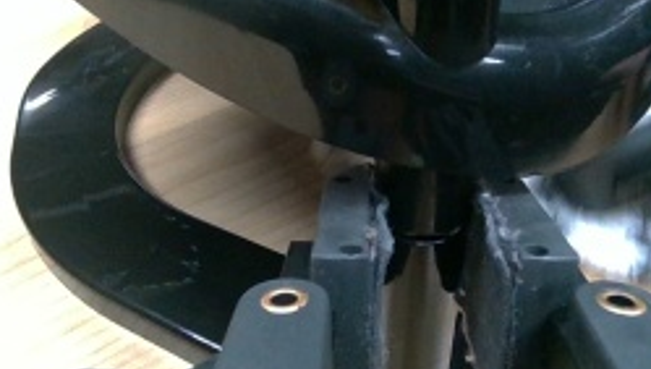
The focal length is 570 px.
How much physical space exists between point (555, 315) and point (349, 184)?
4.0cm

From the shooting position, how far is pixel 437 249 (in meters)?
0.092

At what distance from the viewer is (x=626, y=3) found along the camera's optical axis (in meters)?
0.075

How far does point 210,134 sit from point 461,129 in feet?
0.622

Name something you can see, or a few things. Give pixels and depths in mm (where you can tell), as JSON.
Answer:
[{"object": "black base ring", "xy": [90, 221]}, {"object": "black post", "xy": [419, 299], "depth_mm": 96}]

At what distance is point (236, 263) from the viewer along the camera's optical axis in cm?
17.7

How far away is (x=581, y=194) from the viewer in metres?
0.178

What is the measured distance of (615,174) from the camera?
0.551 feet

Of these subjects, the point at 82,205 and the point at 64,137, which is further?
the point at 64,137

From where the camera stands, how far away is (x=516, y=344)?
2.92 inches

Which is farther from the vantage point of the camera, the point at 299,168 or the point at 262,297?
the point at 299,168

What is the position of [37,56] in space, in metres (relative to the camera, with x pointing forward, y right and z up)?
(0.313, -0.153, 0.069)

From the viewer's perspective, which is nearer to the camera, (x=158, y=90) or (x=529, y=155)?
(x=529, y=155)

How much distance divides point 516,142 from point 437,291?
33mm

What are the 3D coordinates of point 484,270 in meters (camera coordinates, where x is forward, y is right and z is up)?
(0.083, 0.024, -0.013)

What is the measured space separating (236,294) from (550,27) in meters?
0.123

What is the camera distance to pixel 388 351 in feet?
0.342

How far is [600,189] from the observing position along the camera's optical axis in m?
0.174
